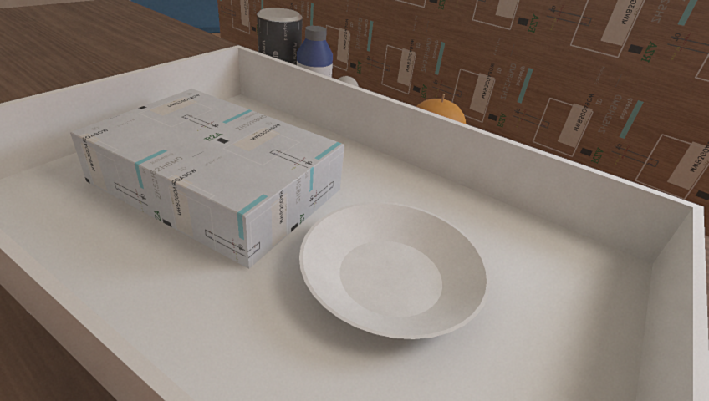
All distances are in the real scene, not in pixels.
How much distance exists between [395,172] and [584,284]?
236mm

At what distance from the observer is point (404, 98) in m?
1.017

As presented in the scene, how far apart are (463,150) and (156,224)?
33.6 centimetres

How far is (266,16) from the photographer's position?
60.4 cm

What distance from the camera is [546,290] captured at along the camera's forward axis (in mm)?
382

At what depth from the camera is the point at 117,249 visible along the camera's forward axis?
371 mm

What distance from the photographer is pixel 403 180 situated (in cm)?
50.8

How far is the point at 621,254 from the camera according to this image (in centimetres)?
43.4

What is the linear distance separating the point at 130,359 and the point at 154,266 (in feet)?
0.520

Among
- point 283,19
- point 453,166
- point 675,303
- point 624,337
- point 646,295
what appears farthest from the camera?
point 283,19

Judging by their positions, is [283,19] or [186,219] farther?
[283,19]

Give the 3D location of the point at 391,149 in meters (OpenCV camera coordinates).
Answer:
(0.048, -0.067, 0.547)

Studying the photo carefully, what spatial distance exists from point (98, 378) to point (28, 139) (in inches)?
11.87

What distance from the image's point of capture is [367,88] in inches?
42.40

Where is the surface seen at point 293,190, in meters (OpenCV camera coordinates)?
(-0.056, -0.009, 0.384)

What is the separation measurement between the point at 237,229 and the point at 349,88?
0.894 ft

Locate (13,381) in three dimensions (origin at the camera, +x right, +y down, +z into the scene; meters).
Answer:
(-0.220, 0.117, 0.273)

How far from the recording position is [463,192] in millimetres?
499

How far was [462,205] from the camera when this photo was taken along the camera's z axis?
0.477 meters

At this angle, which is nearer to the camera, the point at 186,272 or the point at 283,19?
the point at 186,272

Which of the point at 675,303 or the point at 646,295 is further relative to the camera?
the point at 646,295

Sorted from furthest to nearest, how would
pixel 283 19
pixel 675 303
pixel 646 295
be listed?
1. pixel 283 19
2. pixel 646 295
3. pixel 675 303

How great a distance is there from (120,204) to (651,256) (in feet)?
1.750
